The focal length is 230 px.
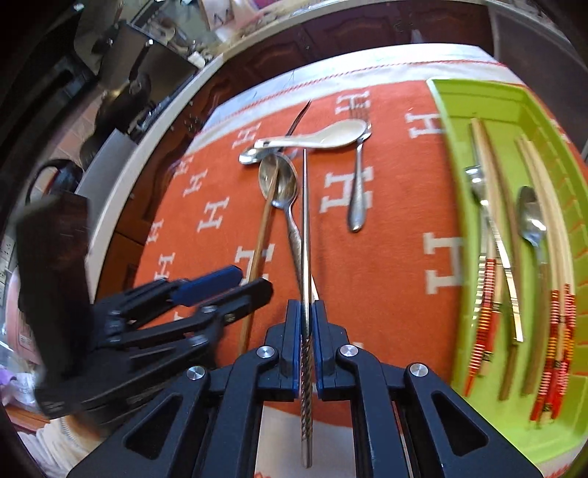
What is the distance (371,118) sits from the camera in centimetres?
21.7

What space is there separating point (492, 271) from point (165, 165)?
2.207 feet

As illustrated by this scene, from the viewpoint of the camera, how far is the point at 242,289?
0.443ft

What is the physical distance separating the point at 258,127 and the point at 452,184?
0.956 ft

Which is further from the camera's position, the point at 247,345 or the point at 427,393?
the point at 247,345

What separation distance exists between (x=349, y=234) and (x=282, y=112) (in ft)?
0.830

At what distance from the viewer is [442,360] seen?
4.38 inches

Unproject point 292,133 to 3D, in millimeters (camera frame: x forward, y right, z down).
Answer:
(265, -14, -154)

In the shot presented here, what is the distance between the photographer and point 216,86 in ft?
2.078

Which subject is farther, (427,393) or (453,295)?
(453,295)

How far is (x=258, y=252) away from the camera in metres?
0.206

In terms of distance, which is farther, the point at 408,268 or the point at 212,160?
the point at 212,160

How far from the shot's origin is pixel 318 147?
0.220 meters

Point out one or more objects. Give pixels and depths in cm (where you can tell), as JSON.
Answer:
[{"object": "green tray", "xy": [455, 154], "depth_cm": 11.0}, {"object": "metal chopstick", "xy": [304, 228]}]

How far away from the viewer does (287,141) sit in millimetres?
228

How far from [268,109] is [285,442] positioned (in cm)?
44.9

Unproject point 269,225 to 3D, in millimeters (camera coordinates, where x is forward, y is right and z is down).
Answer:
(218, -33, -25)

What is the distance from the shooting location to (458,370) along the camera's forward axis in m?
0.093
